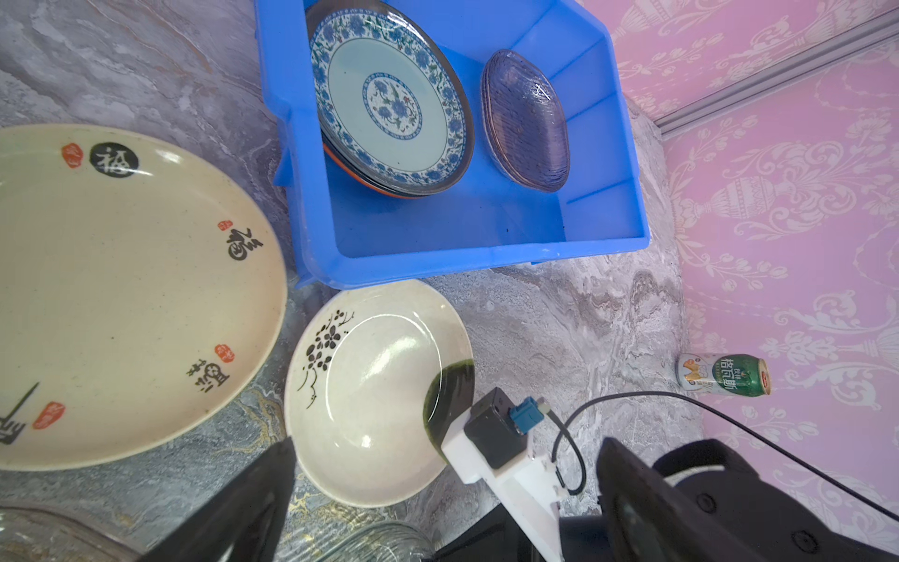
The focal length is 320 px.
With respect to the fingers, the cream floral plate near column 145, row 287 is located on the left.
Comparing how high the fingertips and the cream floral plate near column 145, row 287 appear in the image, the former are lower.
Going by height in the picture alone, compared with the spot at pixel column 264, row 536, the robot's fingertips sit higher.
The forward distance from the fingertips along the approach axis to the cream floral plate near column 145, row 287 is 9.0 centimetres.
